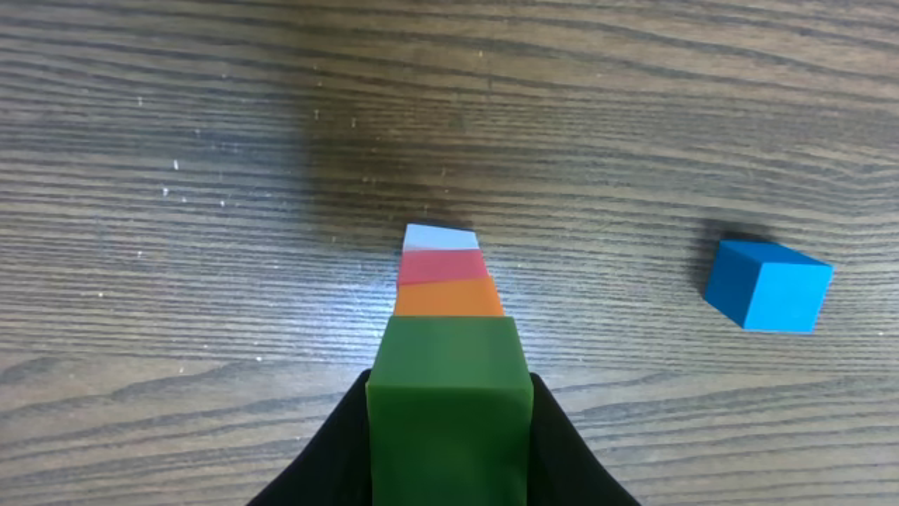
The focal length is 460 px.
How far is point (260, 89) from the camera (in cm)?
15.8
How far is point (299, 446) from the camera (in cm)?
20.4
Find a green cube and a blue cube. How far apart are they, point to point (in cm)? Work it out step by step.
Green cube: at (451, 388), depth ≈ 7.5 cm
Blue cube: at (769, 281), depth ≈ 15.8 cm
Offset across the image ≈ 11.1 cm
Depth offset = 15.8 − 7.5 = 8.3 cm
Total distance = √(offset across the image² + depth offset²) = √(11.1² + 8.3²) = 13.9 cm
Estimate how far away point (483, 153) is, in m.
0.167
